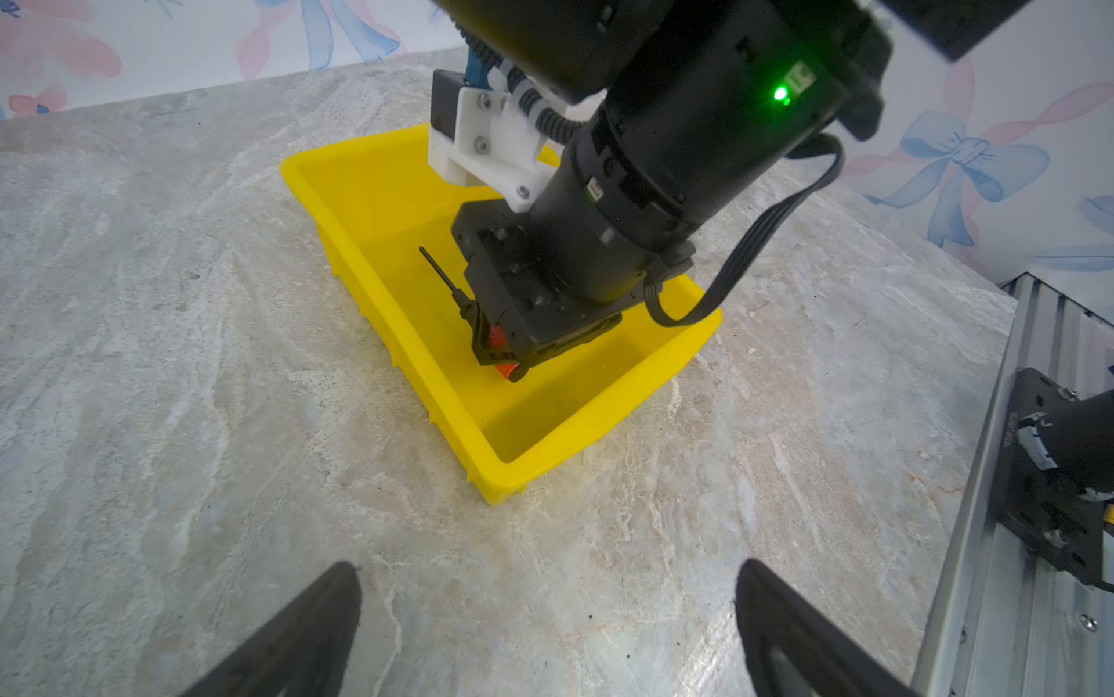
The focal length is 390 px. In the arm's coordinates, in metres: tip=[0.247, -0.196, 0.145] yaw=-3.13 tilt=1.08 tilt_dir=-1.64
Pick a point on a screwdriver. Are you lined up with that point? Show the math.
Screwdriver: pixel (440, 275)
Spot straight below the gripper: (504, 618)
Offset right in the picture ≈ -0.064 m
Offset up in the picture ≈ 0.210 m
Picture right, in the arm's axes = (cos(yaw), sin(yaw)) = (cos(-3.13), sin(-3.13)) = (-1.000, -0.012)
Picture up, in the arm's axes = (-sin(yaw), cos(yaw)) = (0.012, -1.000)
Move = offset right × picture right + offset up × picture up = -0.064 × (-1.000, -0.012) + 0.210 × (0.012, -1.000) = (0.067, -0.209) m
Goal = tip + move = (0.247, -0.196) + (0.067, -0.209) = (0.314, -0.405) m
Distance to move = √(0.067² + (-0.209)²) = 0.219 m
Lined up (within 0.02 m)? 0.219 ≥ 0.02, so no
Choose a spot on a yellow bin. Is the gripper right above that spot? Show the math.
Yellow bin: pixel (597, 428)
Spot straight below the gripper: (504, 618)
Offset right in the picture ≈ 0.035 m
Offset up in the picture ≈ 0.067 m
Picture right, in the arm's axes = (cos(yaw), sin(yaw)) = (cos(-3.13), sin(-3.13)) = (-1.000, -0.012)
Picture up, in the arm's axes = (-sin(yaw), cos(yaw)) = (0.012, -1.000)
Move = offset right × picture right + offset up × picture up = 0.035 × (-1.000, -0.012) + 0.067 × (0.012, -1.000) = (-0.034, -0.067) m
Goal = tip + move = (0.247, -0.196) + (-0.034, -0.067) = (0.213, -0.263) m
Distance to move = √((-0.034)² + (-0.067)²) = 0.075 m
Lined up (within 0.02 m)? 0.075 ≥ 0.02, so no
